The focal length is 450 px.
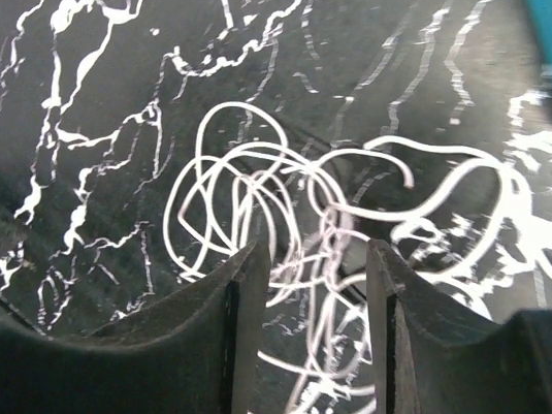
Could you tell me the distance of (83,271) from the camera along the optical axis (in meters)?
0.287

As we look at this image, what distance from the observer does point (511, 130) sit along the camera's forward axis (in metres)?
0.175

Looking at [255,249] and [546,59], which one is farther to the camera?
[546,59]

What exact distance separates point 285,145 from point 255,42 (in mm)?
50

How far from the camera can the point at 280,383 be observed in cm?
24.8

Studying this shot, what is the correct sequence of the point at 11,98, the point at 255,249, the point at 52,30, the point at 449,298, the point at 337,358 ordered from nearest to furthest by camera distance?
the point at 449,298 < the point at 255,249 < the point at 337,358 < the point at 52,30 < the point at 11,98

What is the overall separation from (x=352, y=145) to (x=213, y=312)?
135mm

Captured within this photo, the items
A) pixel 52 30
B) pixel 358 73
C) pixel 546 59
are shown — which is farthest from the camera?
pixel 52 30

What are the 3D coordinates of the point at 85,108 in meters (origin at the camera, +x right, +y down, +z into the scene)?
(-0.103, -0.054, 0.260)

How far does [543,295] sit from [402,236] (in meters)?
0.067

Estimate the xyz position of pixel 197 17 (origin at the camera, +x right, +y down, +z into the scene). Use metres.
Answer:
(-0.037, -0.092, 0.221)

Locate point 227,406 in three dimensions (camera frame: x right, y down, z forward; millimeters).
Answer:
(-9, 40, 93)

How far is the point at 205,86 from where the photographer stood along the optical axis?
8.95 inches

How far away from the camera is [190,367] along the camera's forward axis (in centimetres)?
7.0

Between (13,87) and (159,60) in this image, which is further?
(13,87)

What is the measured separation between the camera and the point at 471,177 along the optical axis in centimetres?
18.5

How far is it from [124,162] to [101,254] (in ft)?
0.194

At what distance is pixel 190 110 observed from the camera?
234 millimetres

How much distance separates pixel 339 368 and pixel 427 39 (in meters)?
0.165

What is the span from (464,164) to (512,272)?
5.3 centimetres

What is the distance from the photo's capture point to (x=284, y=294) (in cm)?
23.5

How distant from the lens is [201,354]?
0.076 meters
